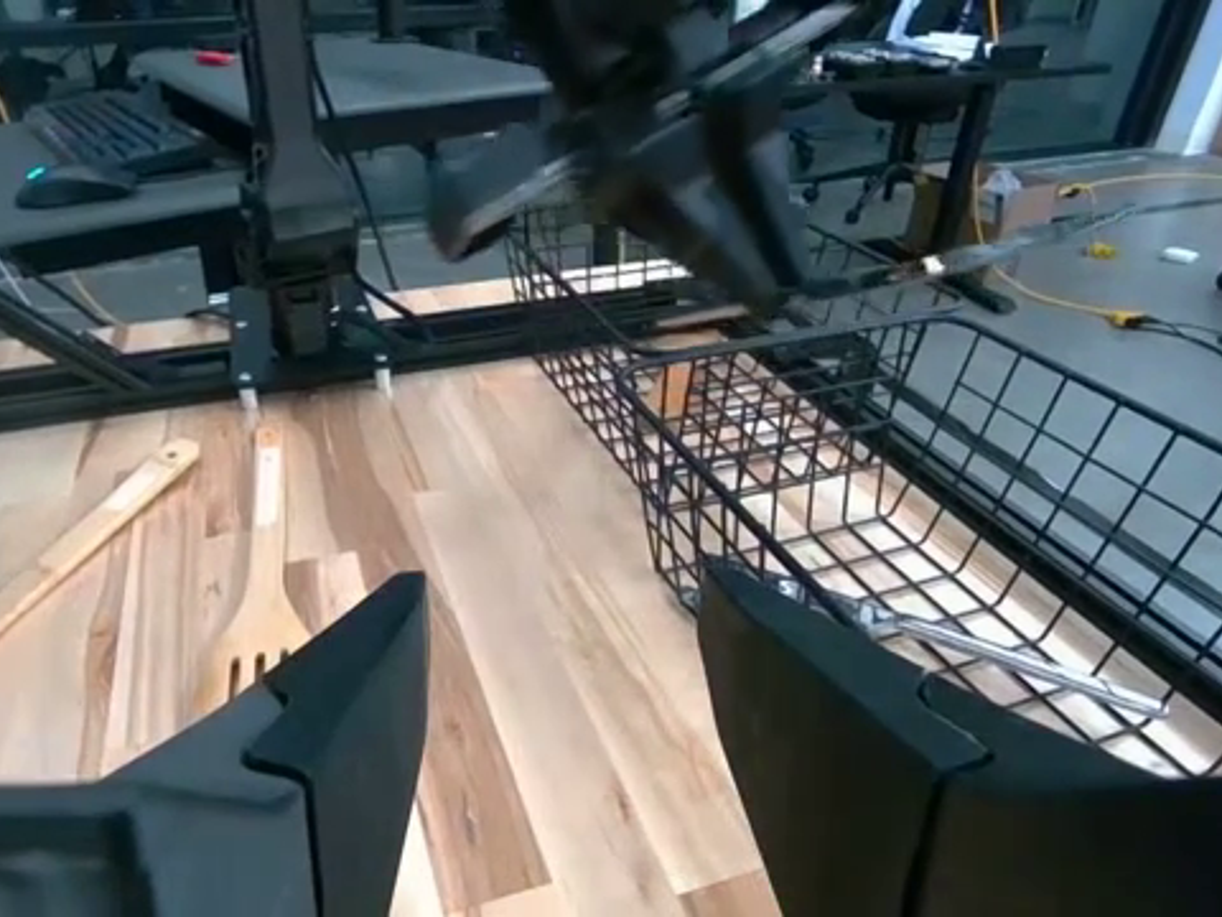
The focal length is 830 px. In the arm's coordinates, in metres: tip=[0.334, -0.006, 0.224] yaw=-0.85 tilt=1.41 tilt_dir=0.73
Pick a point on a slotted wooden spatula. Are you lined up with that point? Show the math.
Slotted wooden spatula: at (266, 635)
Spot straight below the gripper: below the image
Error right in the image ~ -0.146 m
Error up in the image ~ 0.234 m
Image right, in the arm's axes = (cos(yaw), sin(yaw)) = (cos(-0.85), sin(-0.85)) = (0.660, -0.751)
Image up, in the arm's axes = (-sin(yaw), cos(yaw)) = (0.751, 0.660)
Move = error right * image right + error up * image up = -0.146 * (0.660, -0.751) + 0.234 * (0.751, 0.660) = (0.079, 0.264) m
Goal = tip + move = (0.334, -0.006) + (0.079, 0.264) = (0.413, 0.258) m
Distance to move = sqrt(0.079**2 + 0.264**2) = 0.276 m
Lined up (within 0.02 m)? 0.276 >= 0.02, so no
